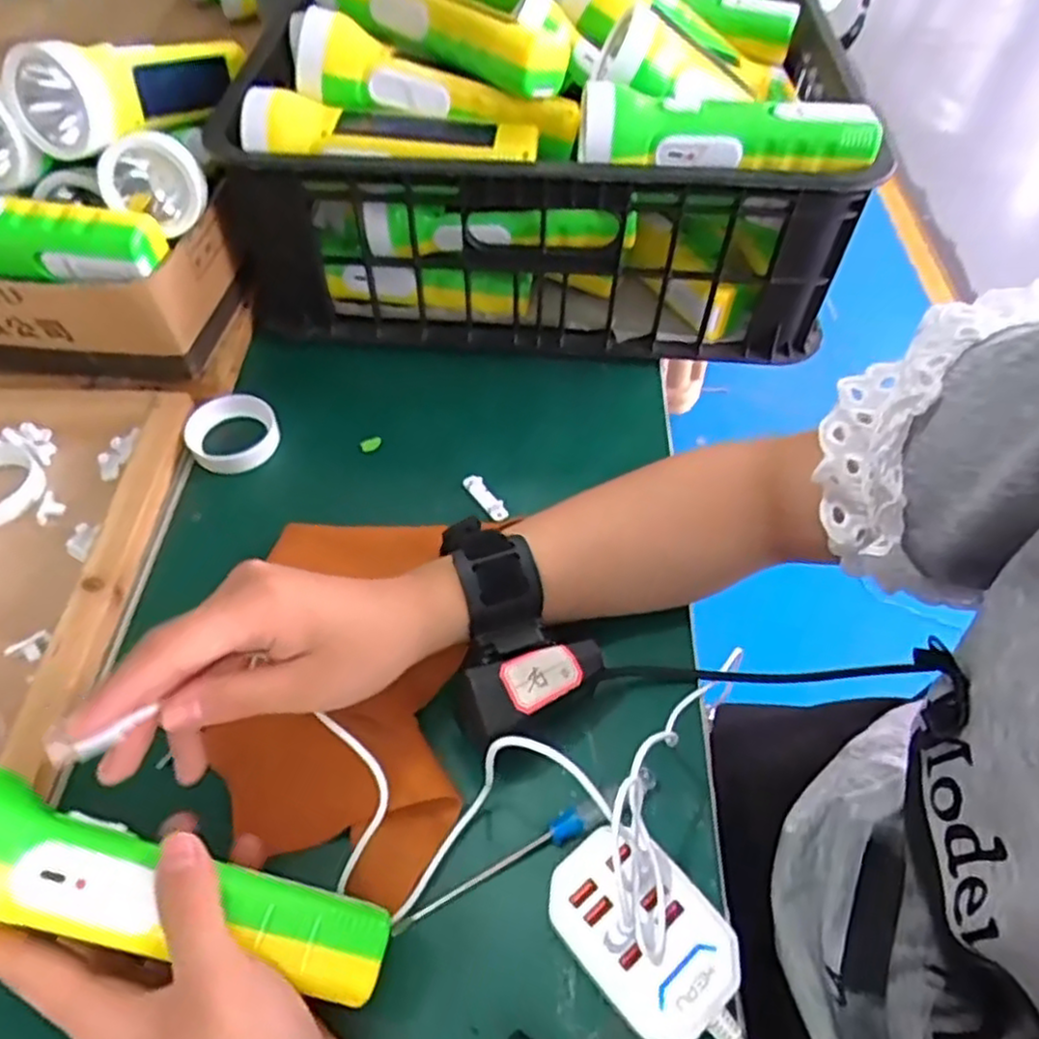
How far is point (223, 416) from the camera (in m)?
0.449
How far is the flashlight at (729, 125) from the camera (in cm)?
41.7
